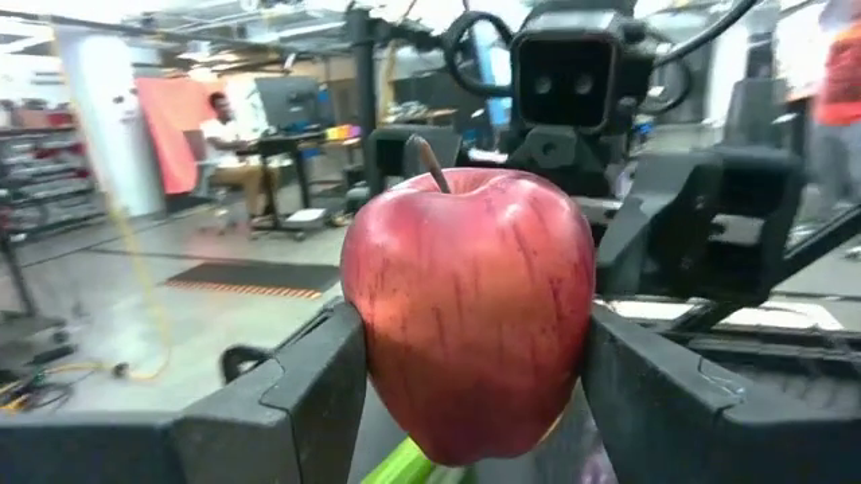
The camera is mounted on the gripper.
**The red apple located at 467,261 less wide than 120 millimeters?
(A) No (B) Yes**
B

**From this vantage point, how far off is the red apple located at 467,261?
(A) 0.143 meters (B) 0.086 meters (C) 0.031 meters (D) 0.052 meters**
B

